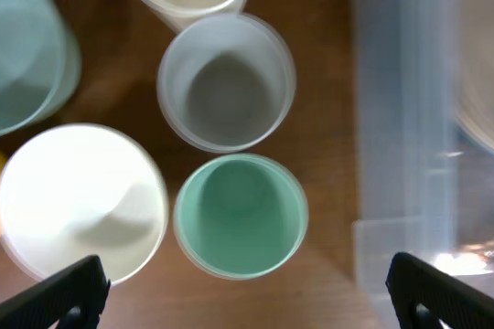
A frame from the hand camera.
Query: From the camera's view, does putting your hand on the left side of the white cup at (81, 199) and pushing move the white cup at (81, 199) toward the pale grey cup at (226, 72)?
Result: yes
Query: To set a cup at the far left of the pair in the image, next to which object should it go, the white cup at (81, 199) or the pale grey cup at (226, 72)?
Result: the white cup
